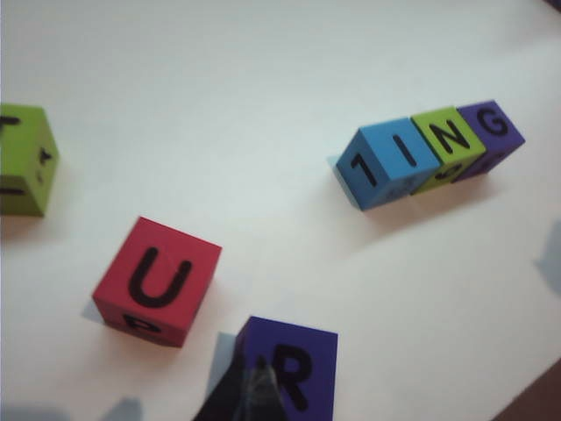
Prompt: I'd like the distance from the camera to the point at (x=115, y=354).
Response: Approx. 9.2 inches

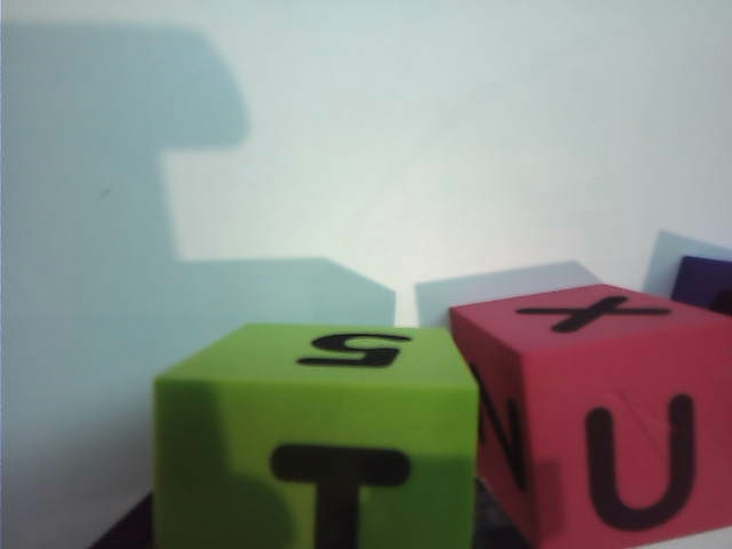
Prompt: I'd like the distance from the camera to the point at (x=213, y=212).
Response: Approx. 5.6 inches

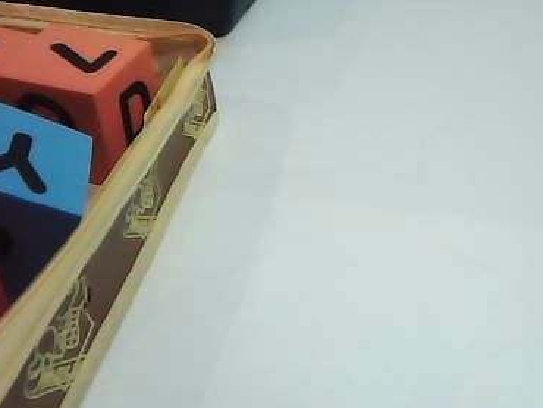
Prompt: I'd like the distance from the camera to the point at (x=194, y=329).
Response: Approx. 10.3 inches

